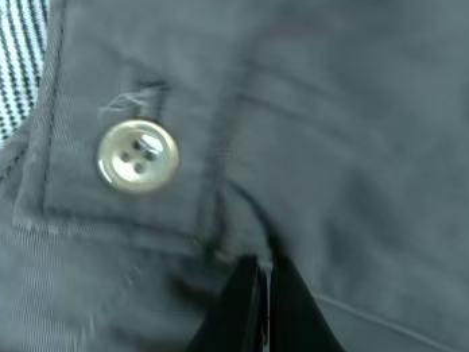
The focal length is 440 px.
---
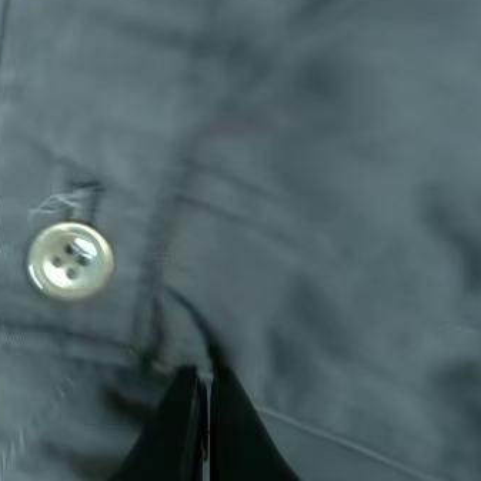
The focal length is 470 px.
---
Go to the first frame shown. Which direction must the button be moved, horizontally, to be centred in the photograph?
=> right
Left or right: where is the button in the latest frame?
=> left
